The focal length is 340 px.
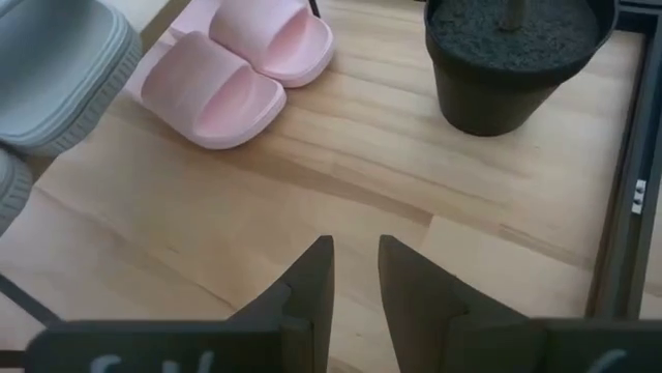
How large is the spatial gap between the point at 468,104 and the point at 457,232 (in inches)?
4.05

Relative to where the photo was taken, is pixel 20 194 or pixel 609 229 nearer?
pixel 20 194

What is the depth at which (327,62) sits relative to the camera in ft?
1.163

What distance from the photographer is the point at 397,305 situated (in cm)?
8.8

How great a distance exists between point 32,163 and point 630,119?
17.04 inches

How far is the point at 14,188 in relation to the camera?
155mm

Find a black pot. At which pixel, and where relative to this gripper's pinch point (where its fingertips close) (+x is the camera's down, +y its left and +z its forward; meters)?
(517, 52), offset (-0.113, -0.122, 0.122)

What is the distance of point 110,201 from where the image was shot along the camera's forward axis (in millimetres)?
352

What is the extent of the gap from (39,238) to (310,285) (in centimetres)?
41.0

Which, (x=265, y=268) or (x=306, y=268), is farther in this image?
(x=265, y=268)

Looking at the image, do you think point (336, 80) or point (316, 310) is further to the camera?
point (336, 80)

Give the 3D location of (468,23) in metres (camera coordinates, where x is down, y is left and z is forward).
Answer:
(-0.124, -0.106, 0.251)

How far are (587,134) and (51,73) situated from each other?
382 millimetres

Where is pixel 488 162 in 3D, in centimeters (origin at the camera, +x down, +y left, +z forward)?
(-2.3, -14.1, 29.1)

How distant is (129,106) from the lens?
411mm

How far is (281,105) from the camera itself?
0.341 meters

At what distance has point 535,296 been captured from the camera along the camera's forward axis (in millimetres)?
240

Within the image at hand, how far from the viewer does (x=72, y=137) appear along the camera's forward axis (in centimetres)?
16.6
